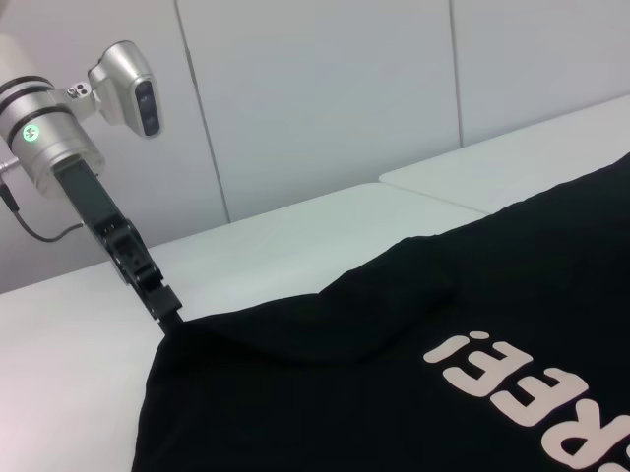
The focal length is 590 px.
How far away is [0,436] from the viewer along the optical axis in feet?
1.42

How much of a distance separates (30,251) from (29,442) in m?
0.43

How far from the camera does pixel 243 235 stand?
756 mm

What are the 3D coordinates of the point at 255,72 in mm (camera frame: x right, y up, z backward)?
(-91, 228, -828)

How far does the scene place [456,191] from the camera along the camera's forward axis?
2.519ft

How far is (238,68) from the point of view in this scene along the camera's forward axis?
818 millimetres

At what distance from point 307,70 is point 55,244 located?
41.8 cm

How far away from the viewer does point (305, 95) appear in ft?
2.83

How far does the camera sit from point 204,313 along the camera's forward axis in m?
0.56

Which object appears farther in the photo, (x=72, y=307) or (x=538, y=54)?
(x=538, y=54)

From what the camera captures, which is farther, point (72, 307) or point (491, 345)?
point (72, 307)

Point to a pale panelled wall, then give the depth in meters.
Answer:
[325, 88], 0.871 meters

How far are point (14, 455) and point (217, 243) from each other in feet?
1.23

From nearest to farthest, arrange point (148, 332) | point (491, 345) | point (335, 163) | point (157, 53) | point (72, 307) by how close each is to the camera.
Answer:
1. point (491, 345)
2. point (148, 332)
3. point (72, 307)
4. point (157, 53)
5. point (335, 163)

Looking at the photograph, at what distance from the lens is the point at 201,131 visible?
82.4cm

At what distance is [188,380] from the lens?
0.44m

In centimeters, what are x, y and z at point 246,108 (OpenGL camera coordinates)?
(-10.4, 18.0, -83.7)

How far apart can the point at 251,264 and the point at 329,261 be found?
9.3cm
